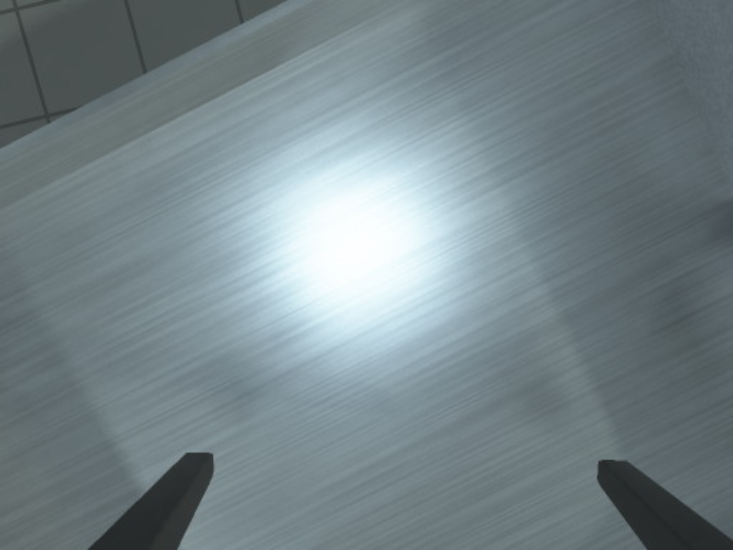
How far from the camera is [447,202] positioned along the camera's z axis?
0.188 metres

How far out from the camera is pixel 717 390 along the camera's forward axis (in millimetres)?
196

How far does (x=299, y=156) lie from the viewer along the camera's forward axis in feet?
0.607

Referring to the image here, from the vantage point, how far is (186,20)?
0.183 meters

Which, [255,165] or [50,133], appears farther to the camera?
[255,165]

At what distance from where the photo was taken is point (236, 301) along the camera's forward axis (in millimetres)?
189

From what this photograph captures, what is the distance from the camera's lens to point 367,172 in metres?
0.186

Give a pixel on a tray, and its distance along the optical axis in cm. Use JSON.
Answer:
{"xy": [380, 280], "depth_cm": 18.9}

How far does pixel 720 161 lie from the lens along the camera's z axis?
0.616 feet

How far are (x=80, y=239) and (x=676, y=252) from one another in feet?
0.567

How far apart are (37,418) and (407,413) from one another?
0.108m

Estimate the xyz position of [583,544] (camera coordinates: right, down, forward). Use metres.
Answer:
(0.067, 0.083, 0.200)

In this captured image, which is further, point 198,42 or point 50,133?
point 198,42

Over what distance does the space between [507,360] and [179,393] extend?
0.097 meters

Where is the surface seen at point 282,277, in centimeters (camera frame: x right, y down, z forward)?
(-2.4, 0.1, 18.8)

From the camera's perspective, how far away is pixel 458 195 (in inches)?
7.38

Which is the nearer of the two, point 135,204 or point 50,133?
point 50,133

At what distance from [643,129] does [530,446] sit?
0.099 metres
